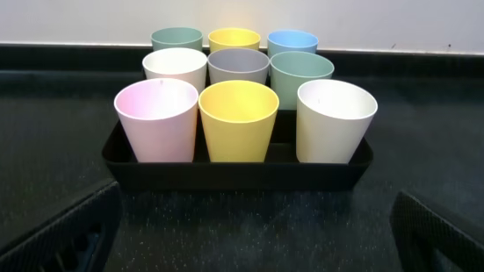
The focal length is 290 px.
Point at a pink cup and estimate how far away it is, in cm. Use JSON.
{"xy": [157, 119], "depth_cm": 22.9}
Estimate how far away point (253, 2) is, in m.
0.440
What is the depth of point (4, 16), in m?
0.434
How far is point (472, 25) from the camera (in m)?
0.474
